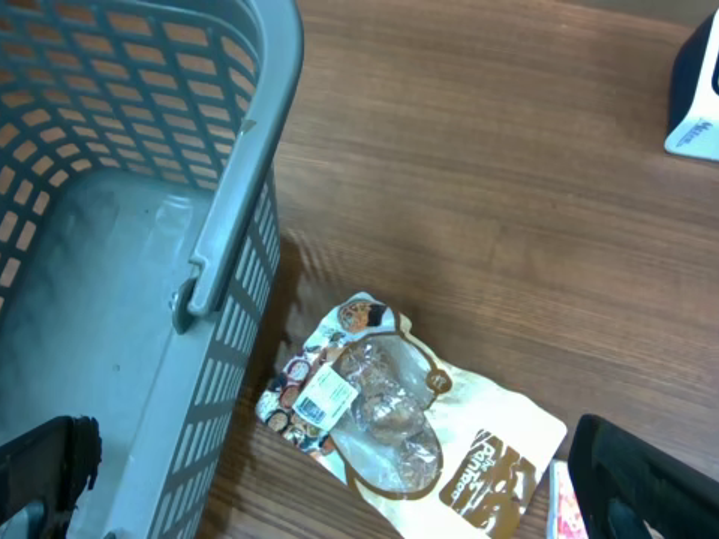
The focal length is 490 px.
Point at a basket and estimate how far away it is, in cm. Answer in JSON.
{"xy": [66, 125], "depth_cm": 41.4}
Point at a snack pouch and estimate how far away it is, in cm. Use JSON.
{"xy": [436, 442], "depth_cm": 40.1}
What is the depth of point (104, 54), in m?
0.310
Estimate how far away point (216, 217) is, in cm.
18.9
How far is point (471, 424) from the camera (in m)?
0.407
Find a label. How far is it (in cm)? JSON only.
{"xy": [325, 397], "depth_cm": 41.8}
